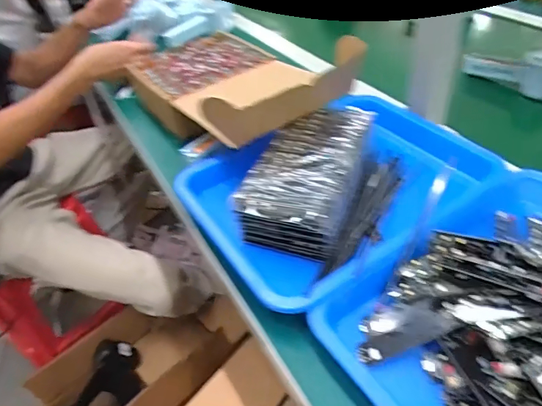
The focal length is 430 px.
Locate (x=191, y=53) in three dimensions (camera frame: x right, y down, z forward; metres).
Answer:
(-0.138, -0.259, 0.746)

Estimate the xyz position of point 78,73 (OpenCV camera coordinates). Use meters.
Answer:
(-0.350, -0.235, 0.784)

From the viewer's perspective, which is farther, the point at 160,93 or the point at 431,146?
the point at 160,93

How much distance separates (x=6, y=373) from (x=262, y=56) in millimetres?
1233

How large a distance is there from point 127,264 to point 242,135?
46.9 cm

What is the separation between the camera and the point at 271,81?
2.149 ft

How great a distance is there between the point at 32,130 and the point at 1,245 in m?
0.254

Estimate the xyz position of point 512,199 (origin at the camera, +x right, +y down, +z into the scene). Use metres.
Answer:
(0.274, -0.004, 0.488)

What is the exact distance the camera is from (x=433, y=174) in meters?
0.540

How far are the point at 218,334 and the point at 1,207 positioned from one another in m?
0.535

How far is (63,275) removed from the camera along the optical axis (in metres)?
0.896

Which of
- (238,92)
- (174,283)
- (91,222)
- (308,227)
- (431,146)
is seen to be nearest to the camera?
(308,227)

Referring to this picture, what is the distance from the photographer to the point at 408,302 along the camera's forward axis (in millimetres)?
404

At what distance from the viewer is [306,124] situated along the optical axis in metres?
0.535

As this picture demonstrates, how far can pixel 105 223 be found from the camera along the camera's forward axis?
1.235 meters

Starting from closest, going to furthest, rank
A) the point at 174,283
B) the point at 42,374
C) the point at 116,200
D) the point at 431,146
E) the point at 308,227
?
the point at 308,227 → the point at 431,146 → the point at 174,283 → the point at 42,374 → the point at 116,200

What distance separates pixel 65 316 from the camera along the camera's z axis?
1.351m

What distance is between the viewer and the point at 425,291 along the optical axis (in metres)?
0.405

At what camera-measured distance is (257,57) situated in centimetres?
72.2

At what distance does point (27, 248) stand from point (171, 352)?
411 millimetres

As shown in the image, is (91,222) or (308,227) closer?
(308,227)

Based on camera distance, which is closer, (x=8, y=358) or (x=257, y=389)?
(x=257, y=389)

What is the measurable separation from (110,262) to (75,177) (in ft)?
1.001
